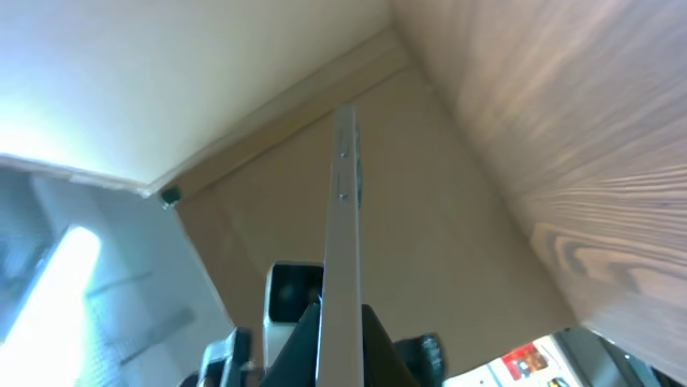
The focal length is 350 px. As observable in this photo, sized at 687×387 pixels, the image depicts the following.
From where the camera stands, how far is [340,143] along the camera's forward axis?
124 mm

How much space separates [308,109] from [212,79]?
0.900 ft

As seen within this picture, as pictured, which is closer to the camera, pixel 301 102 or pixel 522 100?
pixel 522 100

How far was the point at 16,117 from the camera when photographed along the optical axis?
539 mm

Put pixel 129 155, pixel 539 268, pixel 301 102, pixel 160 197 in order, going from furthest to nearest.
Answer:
pixel 160 197 > pixel 301 102 > pixel 129 155 > pixel 539 268

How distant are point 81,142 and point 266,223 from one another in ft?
1.414

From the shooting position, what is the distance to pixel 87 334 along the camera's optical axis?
2.038 m

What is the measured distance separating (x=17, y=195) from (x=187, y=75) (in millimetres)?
2301

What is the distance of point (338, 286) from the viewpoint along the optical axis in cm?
7.4

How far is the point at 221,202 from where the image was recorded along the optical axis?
3.131ft

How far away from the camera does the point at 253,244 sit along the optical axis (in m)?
0.911

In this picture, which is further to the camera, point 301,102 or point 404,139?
point 301,102

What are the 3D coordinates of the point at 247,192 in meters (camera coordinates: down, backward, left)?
(0.001, -0.936, 0.249)

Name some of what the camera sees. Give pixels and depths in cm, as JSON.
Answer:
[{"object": "phone", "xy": [344, 216], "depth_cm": 9.2}]

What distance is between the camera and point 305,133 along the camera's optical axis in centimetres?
90.9

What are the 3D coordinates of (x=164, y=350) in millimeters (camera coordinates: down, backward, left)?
(1134, -2475, 1257)

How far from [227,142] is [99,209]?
7.098ft

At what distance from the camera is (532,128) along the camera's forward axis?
1.492ft
